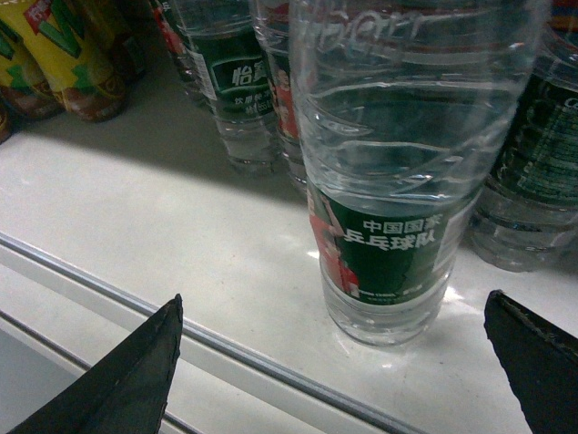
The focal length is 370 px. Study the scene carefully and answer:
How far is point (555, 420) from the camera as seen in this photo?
0.245ft

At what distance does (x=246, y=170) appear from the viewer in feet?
0.95

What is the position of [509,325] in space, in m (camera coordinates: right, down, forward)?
(0.054, 0.027, 0.087)

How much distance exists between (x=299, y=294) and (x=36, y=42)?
0.32 metres

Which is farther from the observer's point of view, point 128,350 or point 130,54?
point 130,54

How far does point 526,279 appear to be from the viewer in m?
0.20

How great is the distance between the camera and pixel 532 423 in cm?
8.2

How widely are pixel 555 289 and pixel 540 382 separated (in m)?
0.15

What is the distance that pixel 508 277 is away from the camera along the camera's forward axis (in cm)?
20.7

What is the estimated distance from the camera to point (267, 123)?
0.25 meters

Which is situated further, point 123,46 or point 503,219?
point 123,46

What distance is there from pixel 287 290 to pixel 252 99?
0.12 meters

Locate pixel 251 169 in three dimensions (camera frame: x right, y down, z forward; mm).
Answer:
(-29, -37, 286)

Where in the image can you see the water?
(398, 181)

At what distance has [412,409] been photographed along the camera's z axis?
172 mm

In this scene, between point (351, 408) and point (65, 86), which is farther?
point (65, 86)

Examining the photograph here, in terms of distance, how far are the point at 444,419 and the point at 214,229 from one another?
185 millimetres

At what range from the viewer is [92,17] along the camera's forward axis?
35.3 cm
